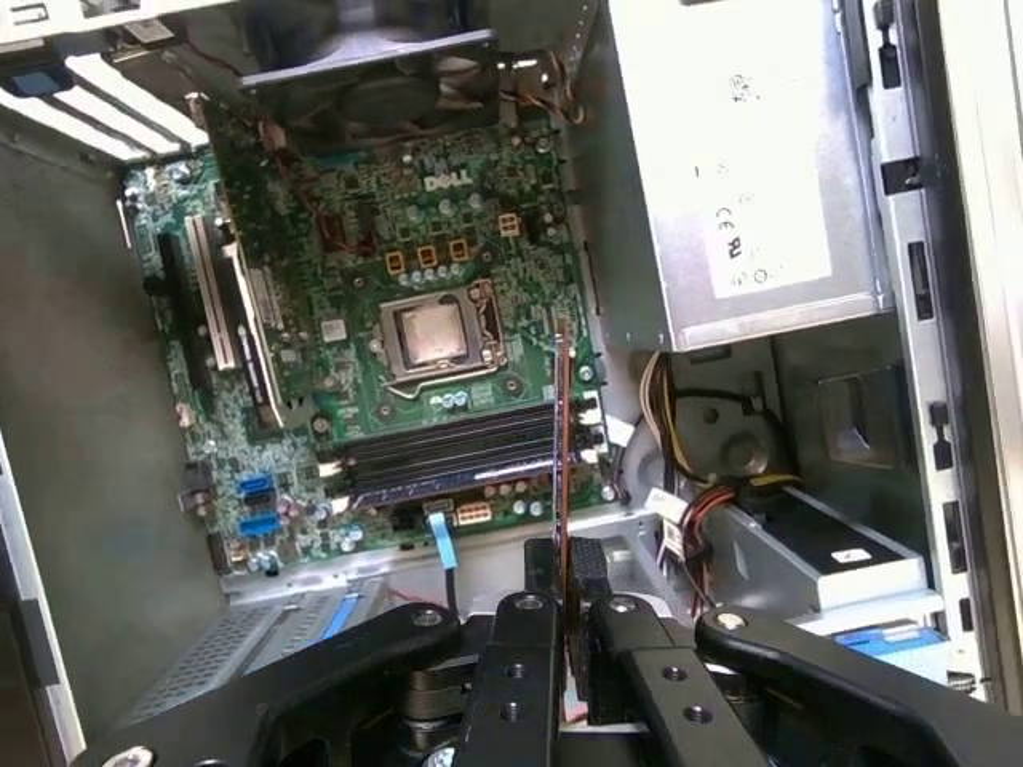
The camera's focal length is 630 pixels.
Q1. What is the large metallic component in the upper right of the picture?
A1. A computer power supply

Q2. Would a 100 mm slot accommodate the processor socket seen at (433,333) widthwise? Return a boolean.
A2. True

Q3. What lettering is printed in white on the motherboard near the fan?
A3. The word "DELL" is printed on the motherboard in white letters.

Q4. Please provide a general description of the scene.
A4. The photo shows the interior of an open desktop computer case containing a green motherboard, memory slots, a cooling fan and bundles of cables. A black gripper at the bottom of the view holds a thin, upright, board-like item above the motherboard.

